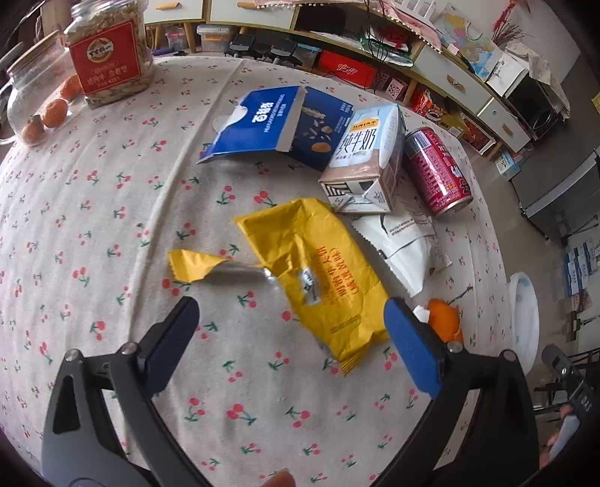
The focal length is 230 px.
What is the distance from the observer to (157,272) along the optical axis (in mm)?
127

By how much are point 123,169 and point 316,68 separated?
1053mm

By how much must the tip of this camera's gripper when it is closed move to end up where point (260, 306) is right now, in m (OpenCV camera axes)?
(-0.018, 0.010, 0.008)

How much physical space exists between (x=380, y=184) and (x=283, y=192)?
0.07 metres

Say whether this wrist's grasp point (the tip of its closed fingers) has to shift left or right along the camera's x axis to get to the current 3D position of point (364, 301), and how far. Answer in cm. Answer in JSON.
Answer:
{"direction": "right", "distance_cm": 4.9}

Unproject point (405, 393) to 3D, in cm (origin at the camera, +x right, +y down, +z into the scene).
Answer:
(8.8, 12.0, 12.8)

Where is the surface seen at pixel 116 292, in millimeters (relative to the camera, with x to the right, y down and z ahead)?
(-112, 36, 114)

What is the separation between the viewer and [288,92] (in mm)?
162

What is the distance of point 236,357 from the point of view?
12.1cm

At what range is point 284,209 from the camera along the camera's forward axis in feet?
0.49

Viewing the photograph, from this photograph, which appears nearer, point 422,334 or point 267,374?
point 422,334

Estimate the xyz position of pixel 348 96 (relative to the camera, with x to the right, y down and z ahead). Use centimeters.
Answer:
(7.5, -18.2, 25.5)

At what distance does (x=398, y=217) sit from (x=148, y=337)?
0.17 m

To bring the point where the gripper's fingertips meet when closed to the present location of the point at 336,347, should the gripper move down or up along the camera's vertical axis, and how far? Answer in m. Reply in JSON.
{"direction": "down", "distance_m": 0.030}

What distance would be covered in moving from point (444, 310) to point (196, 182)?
0.673 feet

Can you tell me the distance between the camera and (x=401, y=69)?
0.74 m

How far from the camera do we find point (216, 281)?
0.14 meters

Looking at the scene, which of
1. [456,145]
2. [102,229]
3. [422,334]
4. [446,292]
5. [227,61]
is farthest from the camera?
[456,145]

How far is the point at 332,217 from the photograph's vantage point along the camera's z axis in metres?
0.15

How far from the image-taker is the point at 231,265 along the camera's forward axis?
0.14 metres

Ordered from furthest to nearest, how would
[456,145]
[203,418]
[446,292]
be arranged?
[456,145] → [446,292] → [203,418]

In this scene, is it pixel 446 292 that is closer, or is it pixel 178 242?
pixel 178 242

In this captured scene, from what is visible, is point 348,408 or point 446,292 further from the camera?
point 446,292

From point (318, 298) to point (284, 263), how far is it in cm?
3.0

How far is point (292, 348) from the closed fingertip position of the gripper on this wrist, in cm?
3.5

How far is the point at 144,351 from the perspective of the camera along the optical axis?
6.3 cm

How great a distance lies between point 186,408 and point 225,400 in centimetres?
2.6
